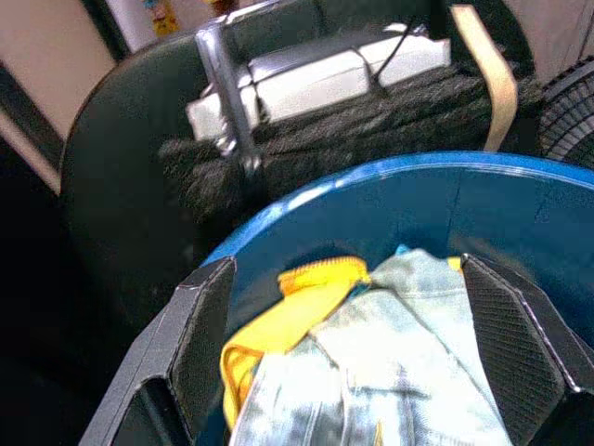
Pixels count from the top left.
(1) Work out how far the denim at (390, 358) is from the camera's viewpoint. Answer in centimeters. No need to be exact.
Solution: 24 cm from the camera.
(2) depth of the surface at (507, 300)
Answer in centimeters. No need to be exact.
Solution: It's 8 cm away.
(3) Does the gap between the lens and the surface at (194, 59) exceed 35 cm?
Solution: No
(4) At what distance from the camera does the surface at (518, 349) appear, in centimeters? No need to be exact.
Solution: I'd estimate 8 cm.
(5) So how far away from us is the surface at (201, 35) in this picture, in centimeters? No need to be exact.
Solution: That's 26 cm.
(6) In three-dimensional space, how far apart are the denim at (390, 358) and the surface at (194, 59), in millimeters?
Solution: About 243 mm.
